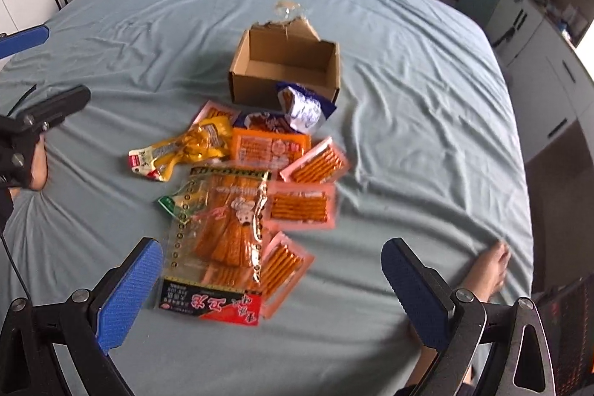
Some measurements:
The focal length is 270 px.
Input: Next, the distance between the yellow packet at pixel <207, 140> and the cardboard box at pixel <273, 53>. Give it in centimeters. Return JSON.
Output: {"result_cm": 22.9}
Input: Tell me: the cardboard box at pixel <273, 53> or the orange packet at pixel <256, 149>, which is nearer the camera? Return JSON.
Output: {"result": "orange packet"}
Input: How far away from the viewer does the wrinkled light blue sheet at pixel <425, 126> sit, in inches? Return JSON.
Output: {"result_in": 17.6}
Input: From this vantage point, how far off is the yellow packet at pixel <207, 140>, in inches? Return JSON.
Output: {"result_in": 15.7}
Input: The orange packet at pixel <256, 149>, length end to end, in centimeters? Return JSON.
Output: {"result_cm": 11.5}
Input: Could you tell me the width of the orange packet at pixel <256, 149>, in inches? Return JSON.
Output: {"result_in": 2.3}
